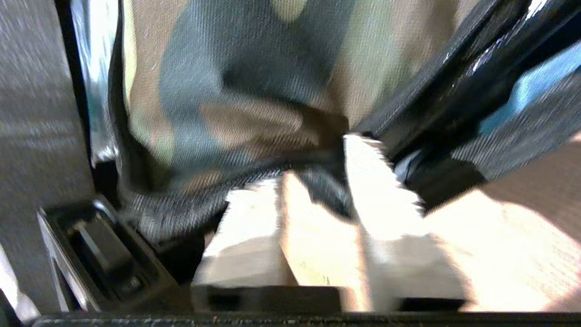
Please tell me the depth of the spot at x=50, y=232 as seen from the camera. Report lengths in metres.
The depth is 0.378 meters.
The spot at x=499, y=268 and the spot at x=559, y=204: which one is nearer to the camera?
the spot at x=559, y=204
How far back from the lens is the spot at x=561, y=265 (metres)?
It's roughly 0.244 meters from the lens.
